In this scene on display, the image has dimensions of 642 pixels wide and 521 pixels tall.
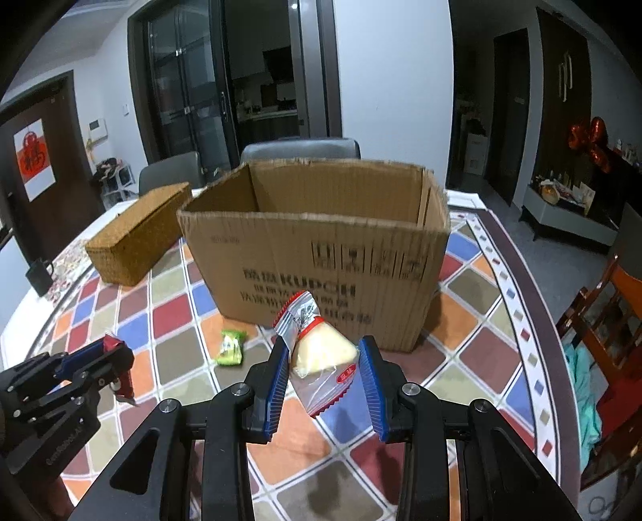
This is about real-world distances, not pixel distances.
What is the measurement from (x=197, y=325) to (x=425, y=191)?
319 mm

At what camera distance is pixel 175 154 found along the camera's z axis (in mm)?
1535

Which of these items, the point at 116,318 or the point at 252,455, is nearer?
the point at 252,455

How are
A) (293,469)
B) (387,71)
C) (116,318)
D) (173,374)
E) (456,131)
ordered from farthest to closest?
(456,131), (387,71), (116,318), (173,374), (293,469)

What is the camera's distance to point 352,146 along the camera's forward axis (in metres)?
0.601

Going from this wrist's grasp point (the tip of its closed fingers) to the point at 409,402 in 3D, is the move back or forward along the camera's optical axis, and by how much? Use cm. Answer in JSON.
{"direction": "back", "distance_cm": 6.4}

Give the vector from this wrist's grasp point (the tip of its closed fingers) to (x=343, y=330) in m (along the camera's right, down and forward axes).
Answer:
(0.017, 0.016, 0.108)

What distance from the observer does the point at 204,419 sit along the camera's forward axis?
0.198 feet

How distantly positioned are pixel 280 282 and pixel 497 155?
333.9cm

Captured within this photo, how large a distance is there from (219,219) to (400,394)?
0.575ft

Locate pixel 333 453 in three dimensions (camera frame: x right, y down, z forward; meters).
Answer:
(0.007, 0.152, 0.172)

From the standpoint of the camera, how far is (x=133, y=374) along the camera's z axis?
22.6 centimetres

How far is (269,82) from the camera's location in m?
2.759

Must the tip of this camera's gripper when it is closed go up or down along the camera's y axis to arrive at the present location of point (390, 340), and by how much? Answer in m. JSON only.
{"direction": "down", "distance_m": 0.026}

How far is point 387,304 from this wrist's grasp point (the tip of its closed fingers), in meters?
0.083

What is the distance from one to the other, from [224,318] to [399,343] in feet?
0.695

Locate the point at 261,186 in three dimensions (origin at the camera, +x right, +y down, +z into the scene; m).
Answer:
(-0.086, -0.122, 0.311)

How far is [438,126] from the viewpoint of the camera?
3.345 ft

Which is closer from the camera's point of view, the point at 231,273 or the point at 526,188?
the point at 231,273

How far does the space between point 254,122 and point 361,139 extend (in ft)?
8.289

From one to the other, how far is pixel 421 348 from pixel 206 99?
1.840m

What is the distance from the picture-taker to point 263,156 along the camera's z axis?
657 mm

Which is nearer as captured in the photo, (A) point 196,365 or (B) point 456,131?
(A) point 196,365

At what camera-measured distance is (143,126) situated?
1265mm

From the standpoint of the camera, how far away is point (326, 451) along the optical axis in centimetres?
17.4

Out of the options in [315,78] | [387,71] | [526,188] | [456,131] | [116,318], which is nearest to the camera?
[116,318]

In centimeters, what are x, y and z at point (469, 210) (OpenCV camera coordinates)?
(32.6, -14.9, 47.8)
